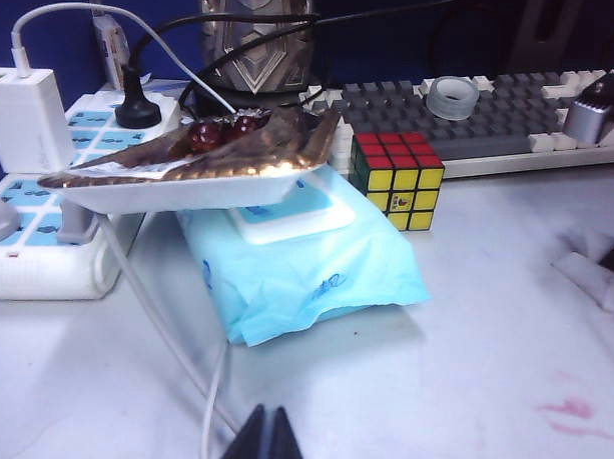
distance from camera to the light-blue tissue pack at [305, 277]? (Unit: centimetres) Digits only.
24.7
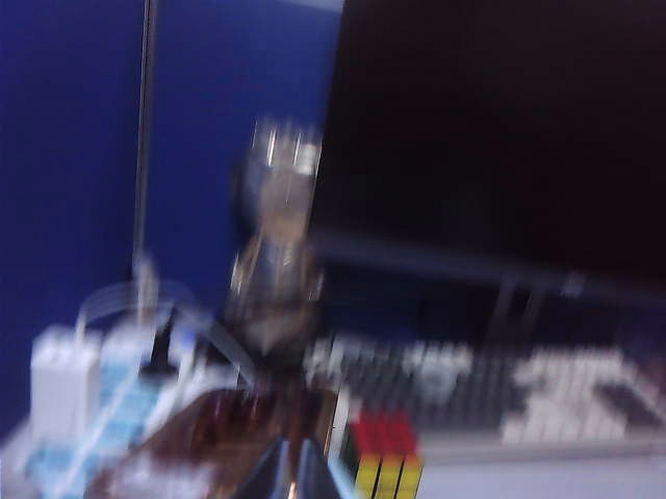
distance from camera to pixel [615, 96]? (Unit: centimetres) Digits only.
49.5
